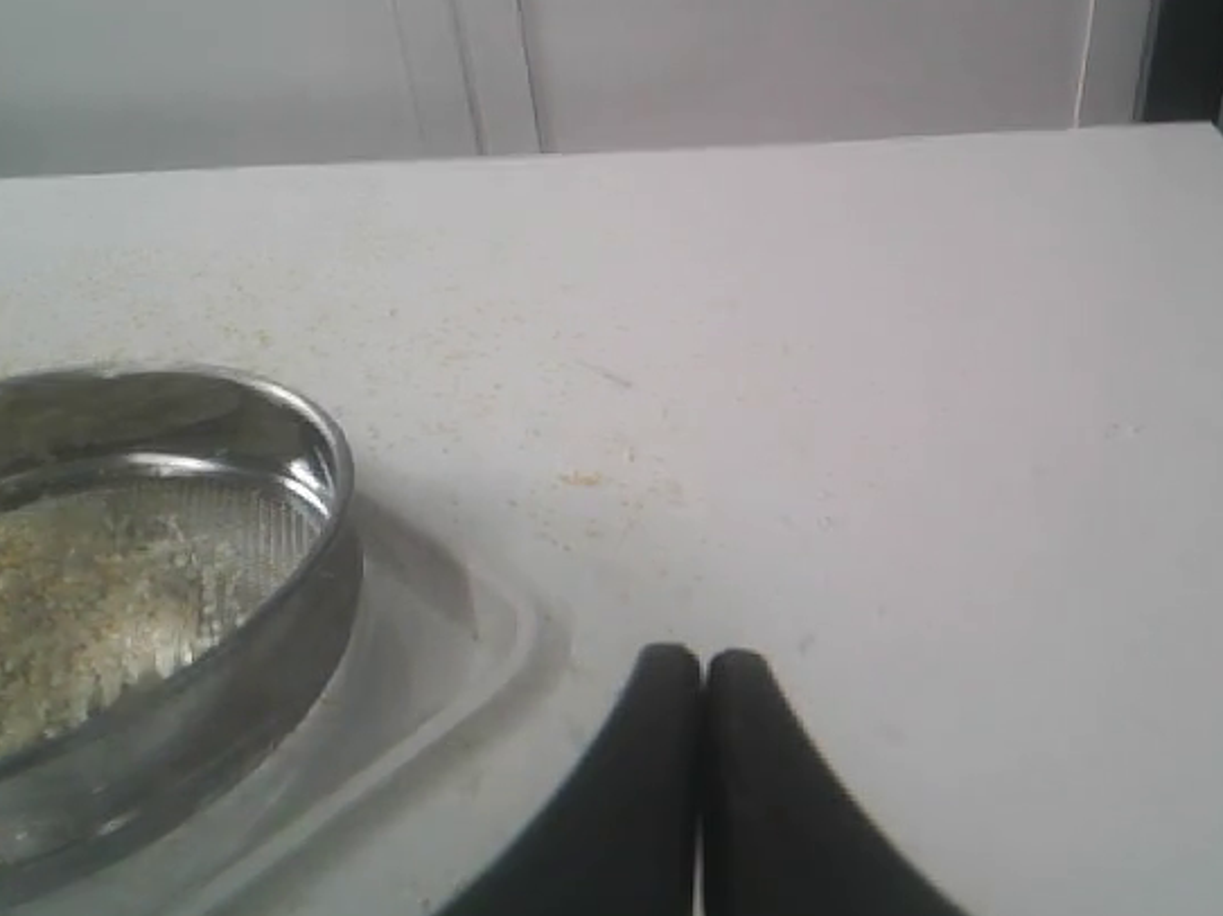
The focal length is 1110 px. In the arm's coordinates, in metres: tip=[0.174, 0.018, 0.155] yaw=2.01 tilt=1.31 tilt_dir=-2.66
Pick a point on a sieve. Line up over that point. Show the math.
Sieve: at (165, 571)
Where the gripper would land: below the picture
Gap right in the picture ≈ -0.191 m
Gap up in the picture ≈ 0.193 m
Picture right, in the arm's axes = (cos(yaw), sin(yaw)) = (cos(2.01), sin(2.01)) = (-0.425, 0.905)
Picture up, in the arm's axes = (-sin(yaw), cos(yaw)) = (-0.905, -0.425)
Move = gap right * picture right + gap up * picture up = -0.191 * (-0.425, 0.905) + 0.193 * (-0.905, -0.425) = (-0.093, -0.255) m
Target = tip + move = (0.174, 0.018) + (-0.093, -0.255) = (0.081, -0.237) m
Length of the move = sqrt((-0.093)^2 + (-0.255)^2) = 0.271 m
Lined up before the move (within 0.02 m)? 0.271 >= 0.02, so no
